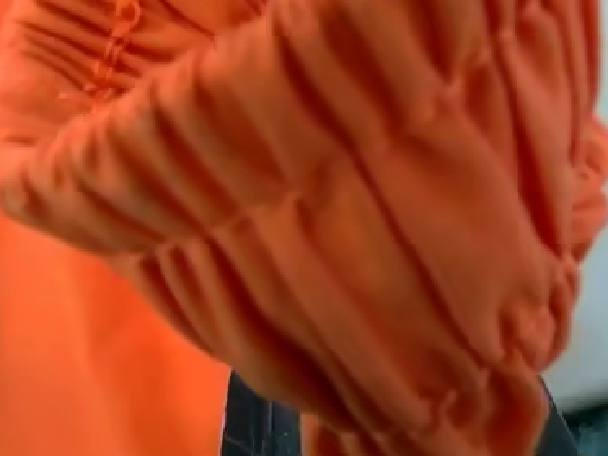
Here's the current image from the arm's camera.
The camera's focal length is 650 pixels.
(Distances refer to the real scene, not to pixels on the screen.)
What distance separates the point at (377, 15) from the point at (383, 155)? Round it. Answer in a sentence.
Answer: The distance from the point at (377, 15) to the point at (383, 155) is 2 centimetres.
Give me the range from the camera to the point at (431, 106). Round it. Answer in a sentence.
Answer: The z-distance from the camera to the point at (431, 106) is 9 centimetres.
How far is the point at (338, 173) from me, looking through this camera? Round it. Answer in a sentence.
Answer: The point at (338, 173) lies at roughly 9 centimetres from the camera.
